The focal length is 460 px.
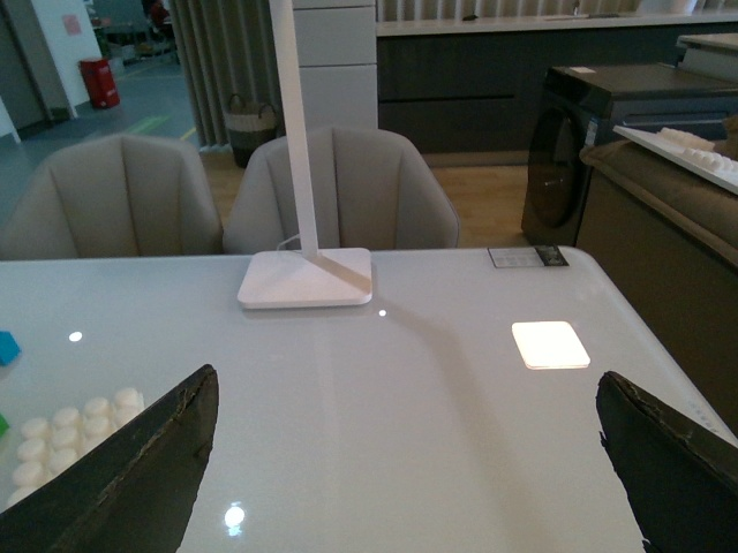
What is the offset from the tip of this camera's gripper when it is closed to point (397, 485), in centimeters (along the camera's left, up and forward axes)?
(-2.2, -19.5, 38.7)

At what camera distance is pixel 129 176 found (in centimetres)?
103.7

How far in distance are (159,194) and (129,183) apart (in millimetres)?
80

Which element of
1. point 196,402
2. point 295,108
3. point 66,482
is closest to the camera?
point 66,482

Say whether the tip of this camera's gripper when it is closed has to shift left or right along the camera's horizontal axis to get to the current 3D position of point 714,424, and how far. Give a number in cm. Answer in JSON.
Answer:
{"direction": "right", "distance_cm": 40.2}

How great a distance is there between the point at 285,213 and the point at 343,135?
8.47 inches

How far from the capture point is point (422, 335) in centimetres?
69.7

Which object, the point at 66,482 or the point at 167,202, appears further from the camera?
the point at 167,202

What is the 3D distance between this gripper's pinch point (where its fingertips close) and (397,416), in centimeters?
48.7

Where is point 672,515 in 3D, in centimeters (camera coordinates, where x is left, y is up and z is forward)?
(-5.2, -4.0, 7.8)

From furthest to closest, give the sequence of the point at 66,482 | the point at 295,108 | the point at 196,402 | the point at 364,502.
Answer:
the point at 295,108 → the point at 364,502 → the point at 196,402 → the point at 66,482

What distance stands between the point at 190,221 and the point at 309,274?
0.366 m

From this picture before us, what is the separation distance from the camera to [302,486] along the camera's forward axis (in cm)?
48.7

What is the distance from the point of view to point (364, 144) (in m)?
1.008

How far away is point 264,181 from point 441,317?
50.7 cm

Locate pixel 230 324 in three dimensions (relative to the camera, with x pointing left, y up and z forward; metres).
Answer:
(0.223, -0.068, 0.734)

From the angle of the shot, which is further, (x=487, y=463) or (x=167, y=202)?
(x=167, y=202)

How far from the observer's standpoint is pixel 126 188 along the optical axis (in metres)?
1.043

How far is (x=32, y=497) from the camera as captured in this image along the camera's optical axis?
6.3 centimetres

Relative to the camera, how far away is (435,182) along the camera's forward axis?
1.017m

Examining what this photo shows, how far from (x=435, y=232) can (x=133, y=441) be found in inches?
37.68

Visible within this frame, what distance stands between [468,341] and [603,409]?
0.598 meters

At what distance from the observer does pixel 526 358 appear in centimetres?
64.9

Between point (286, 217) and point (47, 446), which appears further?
point (286, 217)

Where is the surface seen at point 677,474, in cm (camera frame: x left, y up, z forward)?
(-5.2, -3.3, 7.7)

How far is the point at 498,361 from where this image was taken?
0.646 m

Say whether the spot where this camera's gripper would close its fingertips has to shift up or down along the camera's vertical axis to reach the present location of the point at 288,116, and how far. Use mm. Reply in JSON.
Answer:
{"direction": "up", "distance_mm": 276}
